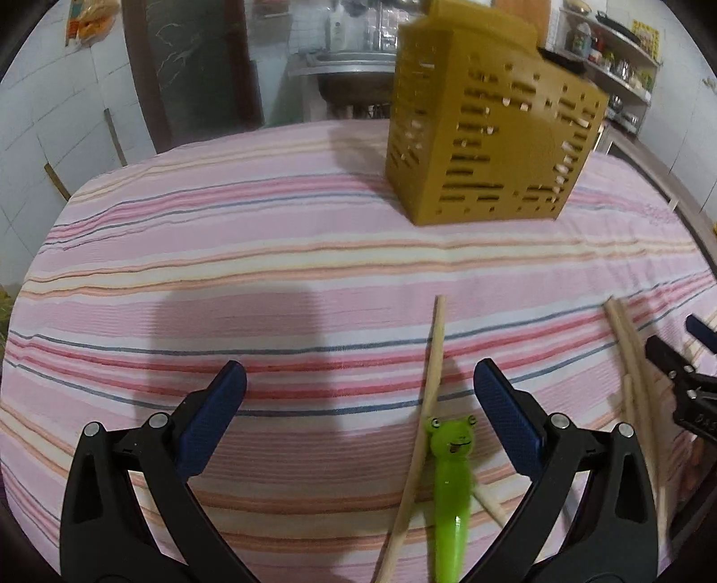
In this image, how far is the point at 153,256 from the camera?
147 millimetres

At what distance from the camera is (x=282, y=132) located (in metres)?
0.249

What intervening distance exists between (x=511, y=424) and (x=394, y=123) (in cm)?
18.2

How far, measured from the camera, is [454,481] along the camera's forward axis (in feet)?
0.257

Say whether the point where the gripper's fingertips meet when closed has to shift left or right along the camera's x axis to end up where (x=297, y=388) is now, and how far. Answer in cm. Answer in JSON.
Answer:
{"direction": "left", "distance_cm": 2.5}

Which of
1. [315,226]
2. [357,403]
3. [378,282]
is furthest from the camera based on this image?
[315,226]

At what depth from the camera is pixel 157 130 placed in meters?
1.020

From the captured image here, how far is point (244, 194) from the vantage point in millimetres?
183

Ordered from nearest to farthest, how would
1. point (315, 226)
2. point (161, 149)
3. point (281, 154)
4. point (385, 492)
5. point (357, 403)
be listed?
point (385, 492), point (357, 403), point (315, 226), point (281, 154), point (161, 149)

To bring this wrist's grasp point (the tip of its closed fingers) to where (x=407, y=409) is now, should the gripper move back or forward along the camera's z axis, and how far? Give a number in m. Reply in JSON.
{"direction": "back", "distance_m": 0.026}

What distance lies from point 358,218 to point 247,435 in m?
0.135

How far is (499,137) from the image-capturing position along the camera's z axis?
12.3 centimetres

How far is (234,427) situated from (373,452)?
58 mm

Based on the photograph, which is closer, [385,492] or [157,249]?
[385,492]

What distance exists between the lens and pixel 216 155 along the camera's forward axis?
0.734 feet

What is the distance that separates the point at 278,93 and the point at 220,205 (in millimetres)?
1299

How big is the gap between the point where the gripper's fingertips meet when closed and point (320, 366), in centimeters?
2.3

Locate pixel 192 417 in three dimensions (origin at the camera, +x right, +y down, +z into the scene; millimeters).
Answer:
(-49, 39, 64)

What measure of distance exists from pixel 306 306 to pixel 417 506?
4.05 inches

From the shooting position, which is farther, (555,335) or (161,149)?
(161,149)

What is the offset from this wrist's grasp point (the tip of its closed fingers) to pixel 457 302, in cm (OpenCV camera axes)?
(5.1, -2.7, 0.5)

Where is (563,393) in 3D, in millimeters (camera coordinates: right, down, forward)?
(103, 54, 103)

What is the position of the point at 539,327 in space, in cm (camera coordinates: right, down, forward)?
(9.8, 2.3, 12.6)

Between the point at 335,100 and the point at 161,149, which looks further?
the point at 161,149

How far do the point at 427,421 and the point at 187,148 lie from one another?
334mm

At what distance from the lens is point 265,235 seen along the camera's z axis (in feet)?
0.519

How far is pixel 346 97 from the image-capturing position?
0.779 meters
